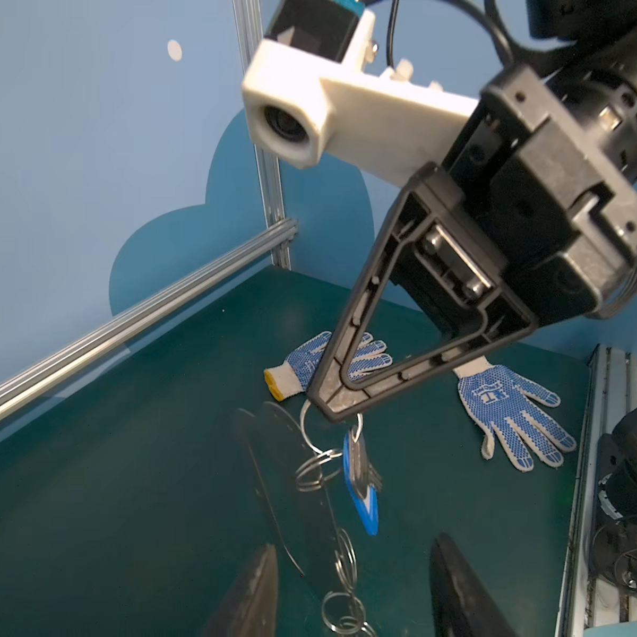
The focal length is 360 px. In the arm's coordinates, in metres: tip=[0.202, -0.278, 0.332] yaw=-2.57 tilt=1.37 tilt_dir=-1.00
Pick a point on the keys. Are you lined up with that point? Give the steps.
Keys: at (363, 484)
Where the gripper would land if lowered vertically: below the picture
Gap right in the picture ~ 0.007 m
Gap up in the picture ~ 0.033 m
Picture right, in the arm's axes = (cos(yaw), sin(yaw)) = (cos(-2.57), sin(-2.57)) = (-0.841, -0.541)
Picture up, in the arm's axes = (-sin(yaw), cos(yaw)) = (0.541, -0.841)
Move = gap right * picture right + gap up * picture up = 0.007 * (-0.841, -0.541) + 0.033 * (0.541, -0.841) = (0.012, -0.032) m
New position = tip + move = (0.202, -0.278) + (0.012, -0.032) = (0.214, -0.310) m
Distance to move = sqrt(0.012**2 + (-0.032)**2) = 0.034 m
Lined up (within 0.02 m)? 0.034 >= 0.02, so no
